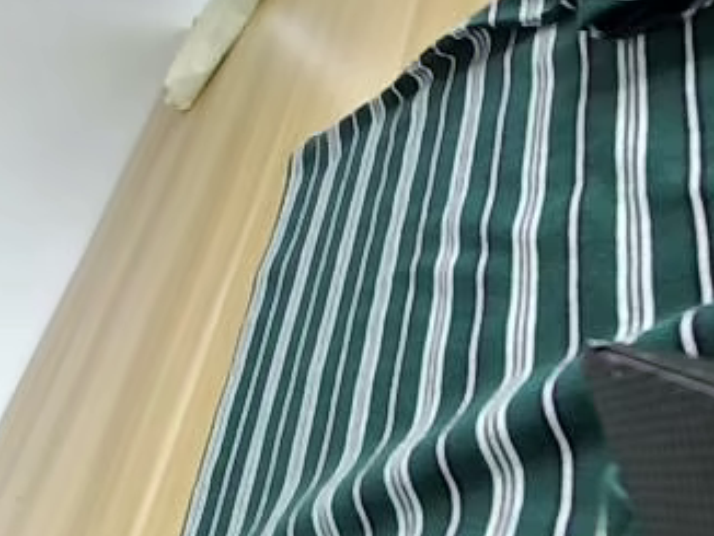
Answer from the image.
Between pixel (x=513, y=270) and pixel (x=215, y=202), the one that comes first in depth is pixel (x=513, y=270).
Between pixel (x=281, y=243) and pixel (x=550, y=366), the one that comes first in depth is pixel (x=550, y=366).
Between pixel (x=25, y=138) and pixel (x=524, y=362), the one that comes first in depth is pixel (x=524, y=362).
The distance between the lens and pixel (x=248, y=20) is 0.729 m.
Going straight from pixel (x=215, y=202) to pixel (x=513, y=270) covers 0.333 m.
